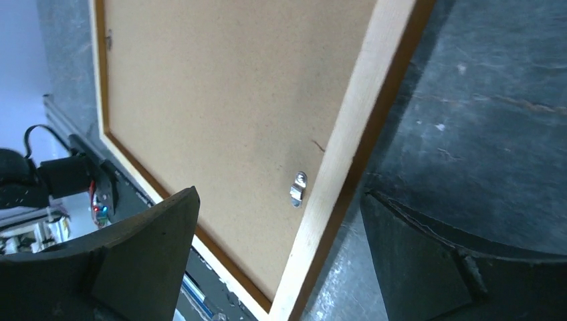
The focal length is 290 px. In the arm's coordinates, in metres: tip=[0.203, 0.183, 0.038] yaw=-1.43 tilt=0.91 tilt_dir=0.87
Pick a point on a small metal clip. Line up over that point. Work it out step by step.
Small metal clip: at (300, 184)
Spot straight below the gripper: (309, 181)
Error right in the picture ≈ -0.007 m
Error up in the picture ≈ -0.003 m
Picture right, in the arm's axes = (cos(yaw), sin(yaw)) = (cos(-1.43), sin(-1.43)) = (0.140, -0.990)
Picture up, in the arm's axes = (-sin(yaw), cos(yaw)) = (0.990, 0.140)
Move = error right × picture right + error up × picture up = -0.007 × (0.140, -0.990) + (-0.003) × (0.990, 0.140) = (-0.004, 0.007) m
Target = tip + move = (0.203, 0.183) + (-0.004, 0.007) = (0.199, 0.190) m
Distance to move = √((-0.004)² + 0.007²) = 0.008 m
Lined up before moving (within 0.02 m)? 0.008 < 0.02, so yes
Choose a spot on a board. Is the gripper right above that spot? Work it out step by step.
Board: at (241, 83)
Spot straight below the gripper: (309, 181)
Error right in the picture ≈ -0.058 m
Error up in the picture ≈ 0.056 m
Picture right, in the arm's axes = (cos(yaw), sin(yaw)) = (cos(-1.43), sin(-1.43)) = (0.140, -0.990)
Picture up, in the arm's axes = (-sin(yaw), cos(yaw)) = (0.990, 0.140)
Move = error right × picture right + error up × picture up = -0.058 × (0.140, -0.990) + 0.056 × (0.990, 0.140) = (0.047, 0.065) m
Target = tip + move = (0.203, 0.183) + (0.047, 0.065) = (0.250, 0.248) m
Distance to move = √(0.047² + 0.065²) = 0.080 m
Lined up (within 0.02 m)? 0.080 ≥ 0.02, so no
